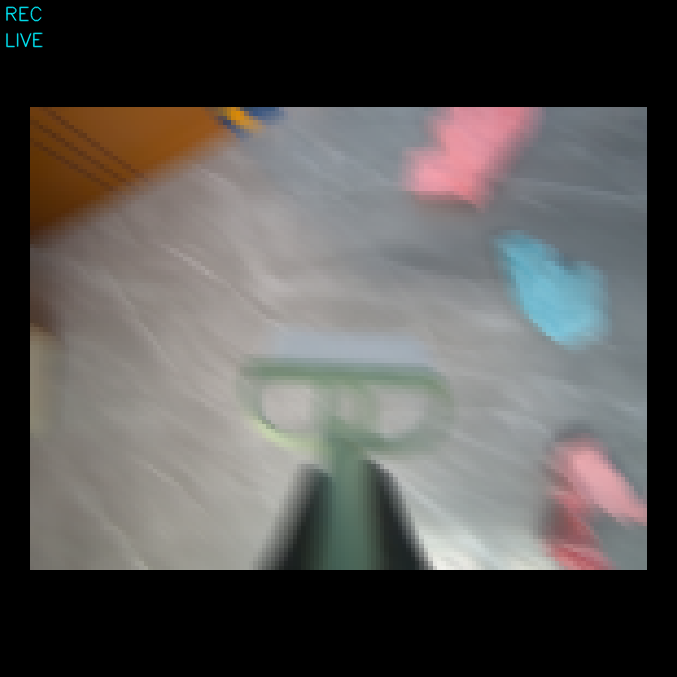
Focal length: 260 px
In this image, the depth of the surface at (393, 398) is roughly 25 centimetres.
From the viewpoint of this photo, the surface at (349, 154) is 31 centimetres away.
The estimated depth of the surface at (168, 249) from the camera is 41 centimetres.
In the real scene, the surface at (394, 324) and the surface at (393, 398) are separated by 7 centimetres, point to point.
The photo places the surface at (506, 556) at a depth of 20 centimetres.
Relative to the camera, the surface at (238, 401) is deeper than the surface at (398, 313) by 6 centimetres.
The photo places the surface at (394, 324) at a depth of 26 centimetres.
